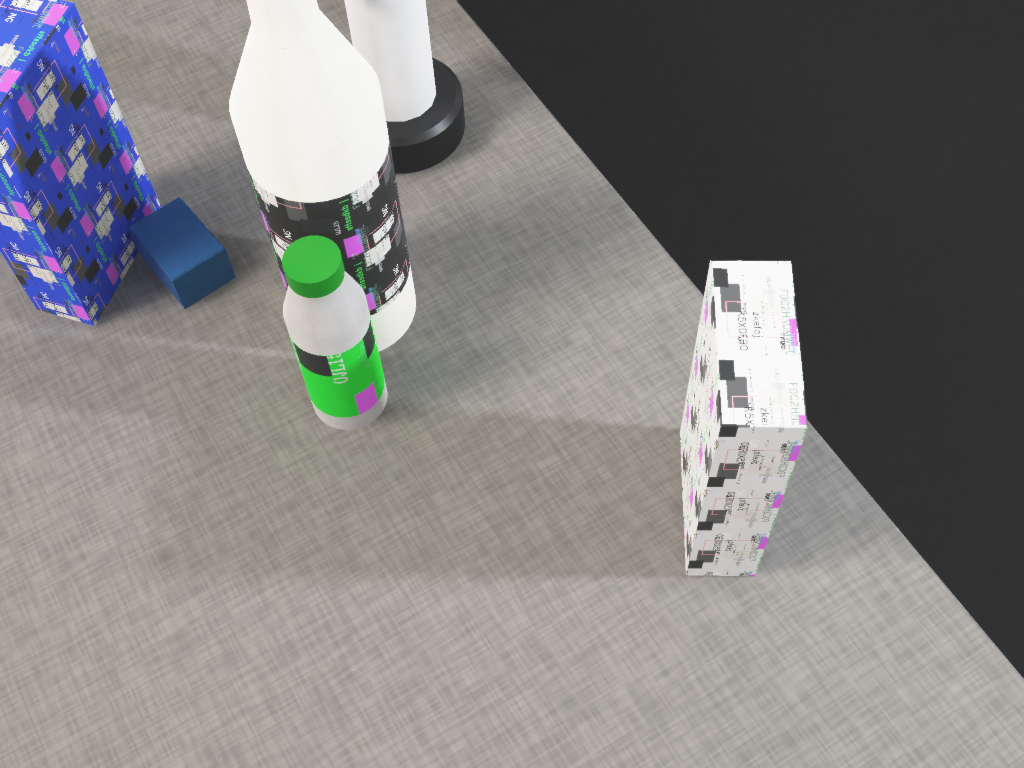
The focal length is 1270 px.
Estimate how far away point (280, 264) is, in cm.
71.9
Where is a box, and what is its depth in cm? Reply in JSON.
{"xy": [740, 416], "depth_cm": 55.0}
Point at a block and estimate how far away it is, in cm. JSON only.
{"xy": [182, 252], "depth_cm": 77.9}
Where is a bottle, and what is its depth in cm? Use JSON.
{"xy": [332, 335], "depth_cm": 66.4}
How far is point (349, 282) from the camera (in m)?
0.66
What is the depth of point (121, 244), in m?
0.80
